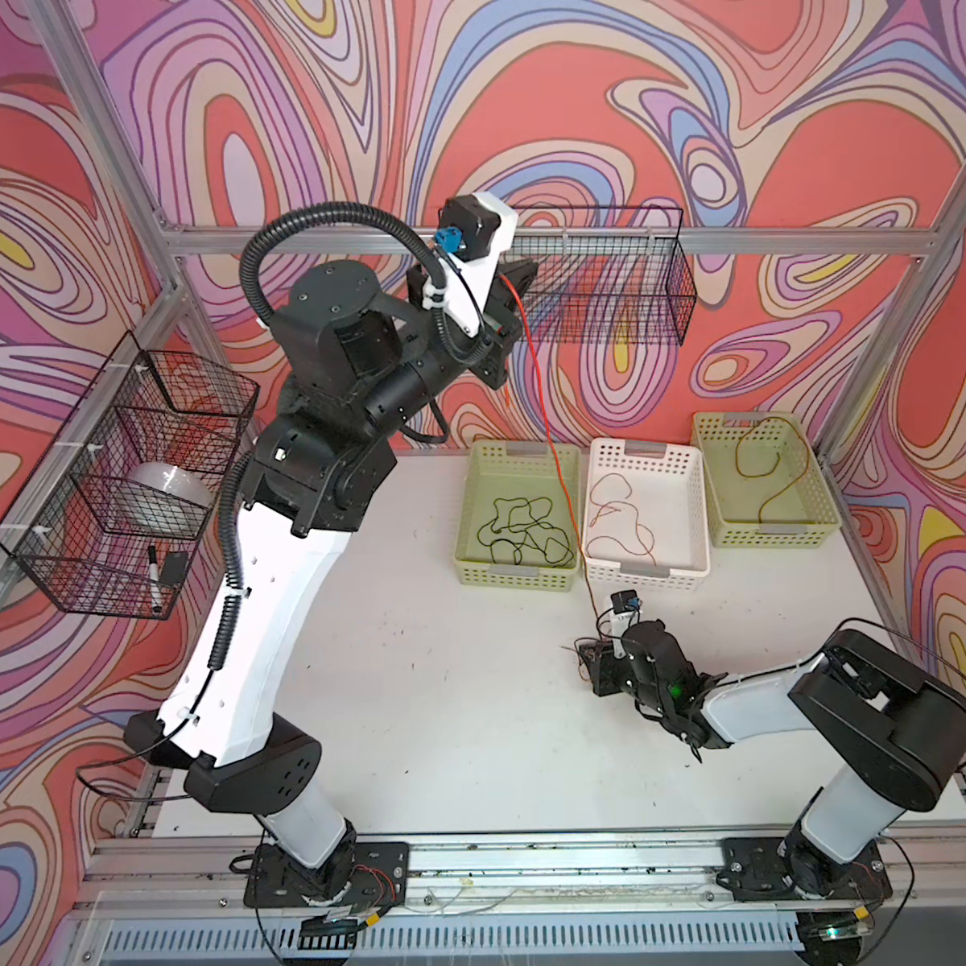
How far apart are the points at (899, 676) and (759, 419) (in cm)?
81.4
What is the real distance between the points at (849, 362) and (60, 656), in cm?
135.0
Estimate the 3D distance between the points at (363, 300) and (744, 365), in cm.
96.6
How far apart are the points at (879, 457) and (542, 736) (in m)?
0.818
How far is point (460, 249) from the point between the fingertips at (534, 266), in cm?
13.6
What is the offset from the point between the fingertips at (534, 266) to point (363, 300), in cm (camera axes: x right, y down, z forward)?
-10.8, 8.2, -14.9
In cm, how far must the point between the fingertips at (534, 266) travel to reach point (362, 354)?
20.4
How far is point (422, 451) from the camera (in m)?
1.264
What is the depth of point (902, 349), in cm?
105.1
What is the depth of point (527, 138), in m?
0.848
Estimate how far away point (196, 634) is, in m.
1.012
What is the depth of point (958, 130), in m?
0.837
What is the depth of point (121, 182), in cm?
82.6
